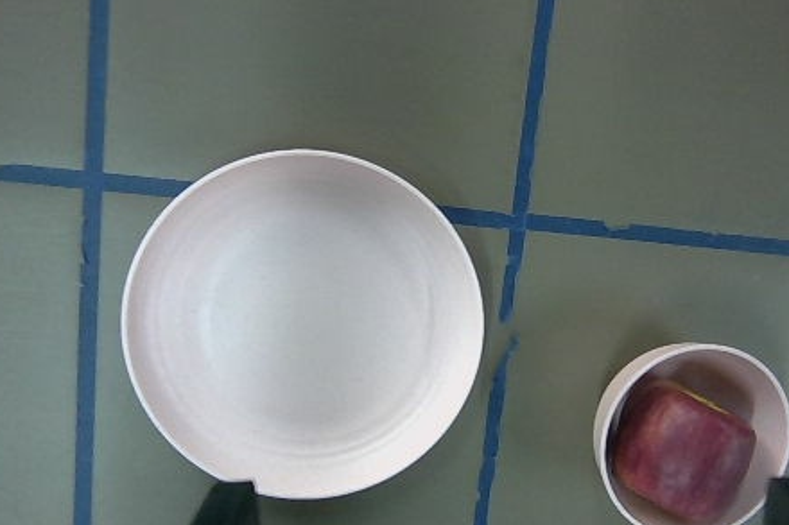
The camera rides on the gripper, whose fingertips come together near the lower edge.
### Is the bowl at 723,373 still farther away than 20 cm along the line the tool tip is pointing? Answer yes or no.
yes

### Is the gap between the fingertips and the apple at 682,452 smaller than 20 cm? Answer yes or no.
no

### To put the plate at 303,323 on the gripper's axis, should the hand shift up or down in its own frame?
down

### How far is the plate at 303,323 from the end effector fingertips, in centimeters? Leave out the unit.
34.2

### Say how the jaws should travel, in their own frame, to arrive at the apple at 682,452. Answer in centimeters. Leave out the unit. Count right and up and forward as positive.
(11.6, -11.6, 31.0)

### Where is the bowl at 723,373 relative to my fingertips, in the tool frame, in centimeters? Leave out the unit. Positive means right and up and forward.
(15.0, -8.2, 35.4)

